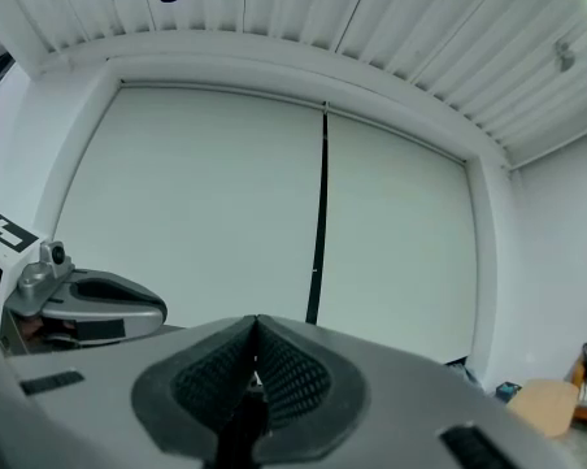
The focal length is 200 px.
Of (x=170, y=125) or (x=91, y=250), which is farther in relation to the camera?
(x=170, y=125)

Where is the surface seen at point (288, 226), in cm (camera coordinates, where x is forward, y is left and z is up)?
(118.5, 2.6, 4.6)

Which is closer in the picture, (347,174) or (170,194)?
(170,194)

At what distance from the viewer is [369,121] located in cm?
150.9

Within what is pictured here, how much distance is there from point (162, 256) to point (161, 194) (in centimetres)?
37.8

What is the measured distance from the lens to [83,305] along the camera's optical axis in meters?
0.09

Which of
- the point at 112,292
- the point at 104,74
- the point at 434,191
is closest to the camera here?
the point at 112,292

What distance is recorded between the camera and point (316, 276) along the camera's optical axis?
1.19 m

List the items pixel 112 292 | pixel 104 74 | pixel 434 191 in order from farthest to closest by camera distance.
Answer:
1. pixel 434 191
2. pixel 104 74
3. pixel 112 292

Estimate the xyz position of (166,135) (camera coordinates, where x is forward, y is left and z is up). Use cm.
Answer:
(103.9, 83.0, 66.4)

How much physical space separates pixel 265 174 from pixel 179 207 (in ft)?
1.86

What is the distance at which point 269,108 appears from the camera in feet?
4.24

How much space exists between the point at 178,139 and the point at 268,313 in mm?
1239

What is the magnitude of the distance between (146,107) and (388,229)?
2005 millimetres

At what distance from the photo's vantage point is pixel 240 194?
1128mm

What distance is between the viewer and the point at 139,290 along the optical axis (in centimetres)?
15.1

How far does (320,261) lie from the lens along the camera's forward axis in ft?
3.95

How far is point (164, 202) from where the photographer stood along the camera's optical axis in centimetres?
98.3

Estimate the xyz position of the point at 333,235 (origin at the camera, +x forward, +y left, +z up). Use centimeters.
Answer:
(124.8, -25.0, -0.9)

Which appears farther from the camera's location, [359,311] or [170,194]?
[359,311]

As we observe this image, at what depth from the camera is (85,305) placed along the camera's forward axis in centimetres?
9.4

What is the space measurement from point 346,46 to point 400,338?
2177 millimetres

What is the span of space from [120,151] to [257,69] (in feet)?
3.71
